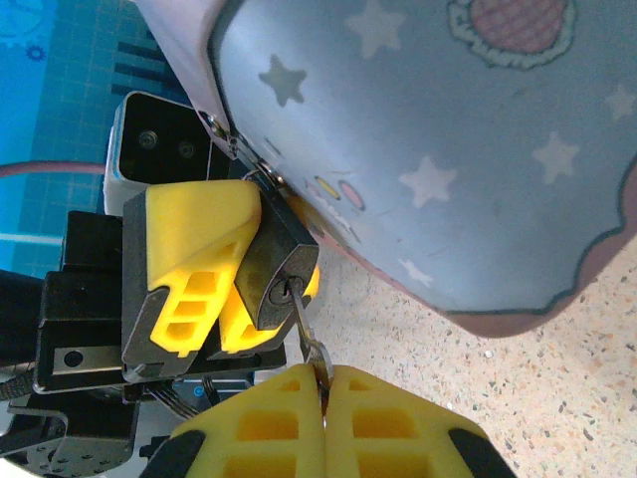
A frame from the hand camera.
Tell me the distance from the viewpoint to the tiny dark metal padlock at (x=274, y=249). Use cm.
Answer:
Looks like 10.8 cm.
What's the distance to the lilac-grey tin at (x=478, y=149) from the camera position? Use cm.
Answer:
I'd say 4.7 cm.
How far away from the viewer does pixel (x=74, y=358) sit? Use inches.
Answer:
5.7 in, roughly.
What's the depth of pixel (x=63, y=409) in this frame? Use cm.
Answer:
That's 22.6 cm.
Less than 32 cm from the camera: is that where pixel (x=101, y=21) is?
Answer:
nope
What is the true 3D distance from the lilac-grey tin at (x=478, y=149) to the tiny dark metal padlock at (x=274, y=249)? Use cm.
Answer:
About 7.0 cm, straight-line.
